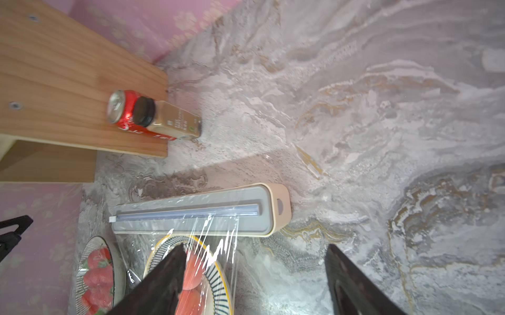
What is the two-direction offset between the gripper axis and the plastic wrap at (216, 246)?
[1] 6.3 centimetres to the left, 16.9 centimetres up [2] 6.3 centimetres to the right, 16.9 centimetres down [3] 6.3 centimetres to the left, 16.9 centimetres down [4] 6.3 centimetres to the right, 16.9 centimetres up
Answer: [3]
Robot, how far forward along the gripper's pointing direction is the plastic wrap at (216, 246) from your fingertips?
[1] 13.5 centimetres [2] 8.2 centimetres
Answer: [1]
